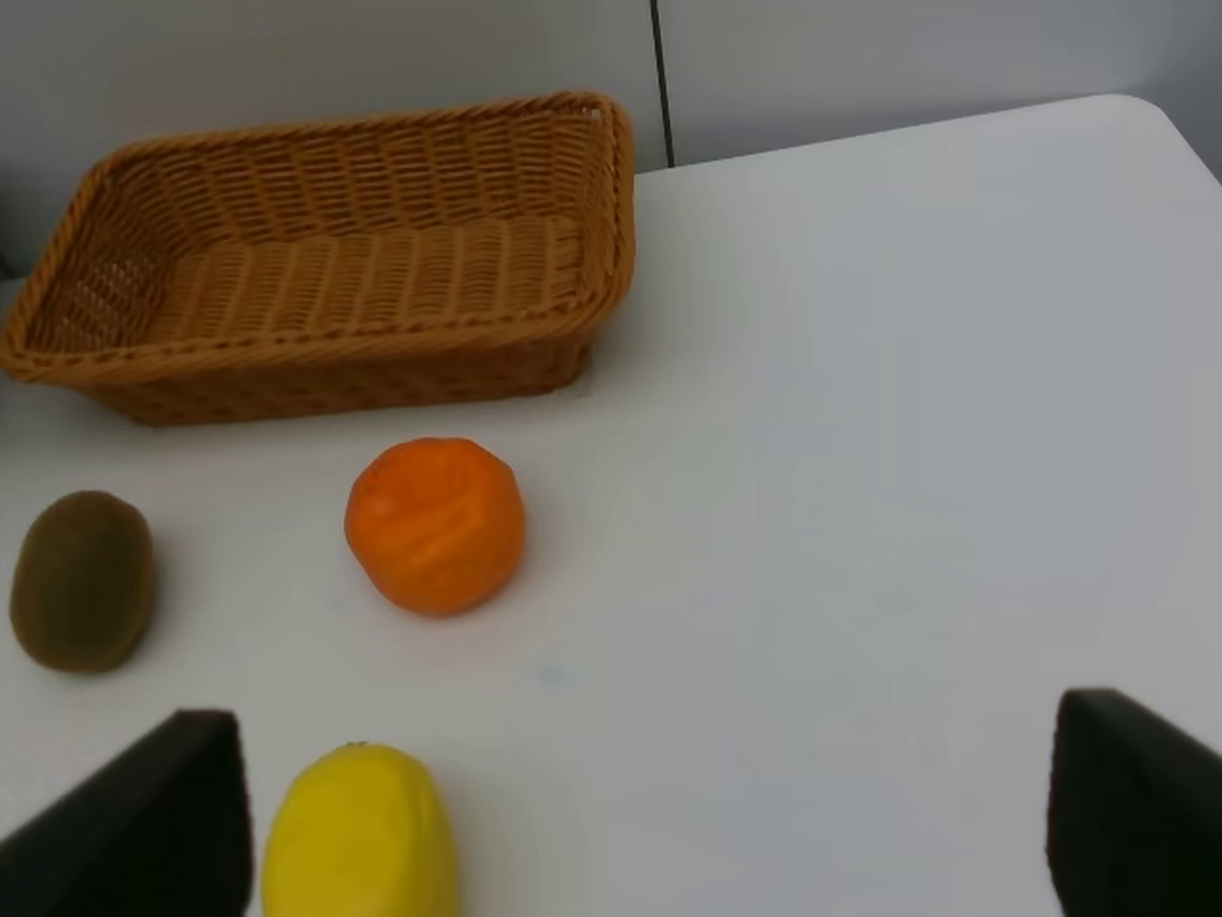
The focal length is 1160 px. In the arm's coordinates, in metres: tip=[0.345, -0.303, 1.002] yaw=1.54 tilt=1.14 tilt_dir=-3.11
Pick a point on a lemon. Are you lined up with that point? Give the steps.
Lemon: pixel (359, 837)
Going straight down, the gripper lands: below the image
Error right in the image ≈ -0.097 m
Error up in the image ≈ 0.095 m
Image right, in the arm's axes = (cos(yaw), sin(yaw)) = (cos(1.54), sin(1.54)) = (0.031, 1.000)
Image up, in the arm's axes = (-sin(yaw), cos(yaw)) = (-1.000, 0.031)
Move = error right × image right + error up × image up = -0.097 × (0.031, 1.000) + 0.095 × (-1.000, 0.031) = (-0.098, -0.094) m
Target = tip + move = (0.345, -0.303) + (-0.098, -0.094) = (0.247, -0.397) m
Distance to move = √((-0.098)² + (-0.094)²) = 0.136 m
Lined up (within 0.02 m)? 0.136 ≥ 0.02, so no
